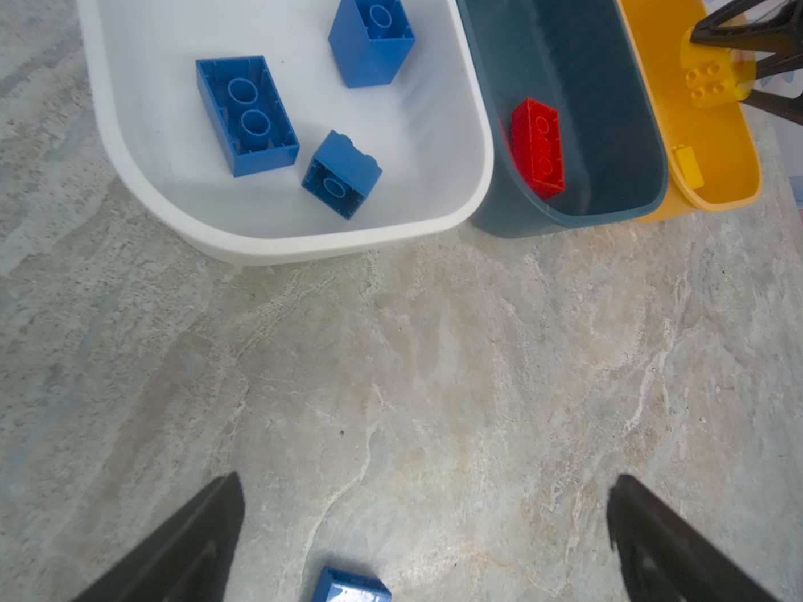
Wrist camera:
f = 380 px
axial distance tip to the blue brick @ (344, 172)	13.2 centimeters.
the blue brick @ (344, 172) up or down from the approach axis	Up.
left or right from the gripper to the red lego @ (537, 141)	Right.
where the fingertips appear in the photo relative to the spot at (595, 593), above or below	Above.
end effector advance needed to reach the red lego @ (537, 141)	23.1 centimeters.
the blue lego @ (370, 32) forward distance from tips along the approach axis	18.8 centimeters.
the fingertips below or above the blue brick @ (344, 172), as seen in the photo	Below.
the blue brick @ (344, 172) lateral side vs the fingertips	Left.
